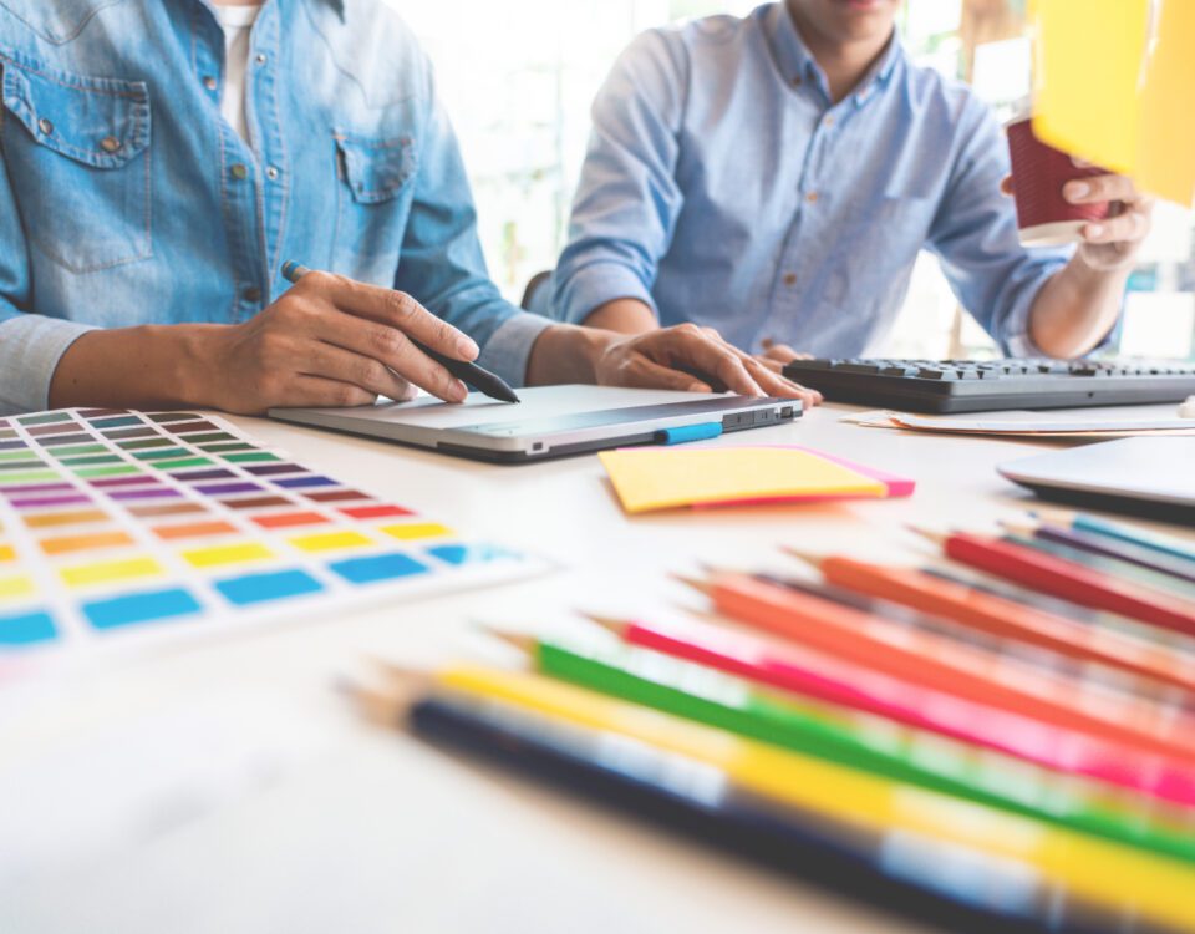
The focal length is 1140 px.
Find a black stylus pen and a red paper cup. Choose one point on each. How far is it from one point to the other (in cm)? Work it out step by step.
Black stylus pen: pixel (445, 361), depth ≈ 60.0 cm
Red paper cup: pixel (1047, 189), depth ≈ 73.7 cm
Gap across the image ≈ 39.2 cm
Depth gap = 73.7 − 60.0 = 13.7 cm
Distance = √(gap across the image² + depth gap²) = √(39.2² + 13.7²) = 41.5 cm
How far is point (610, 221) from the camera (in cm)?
109.8
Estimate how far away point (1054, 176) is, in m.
0.73
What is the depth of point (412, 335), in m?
0.59
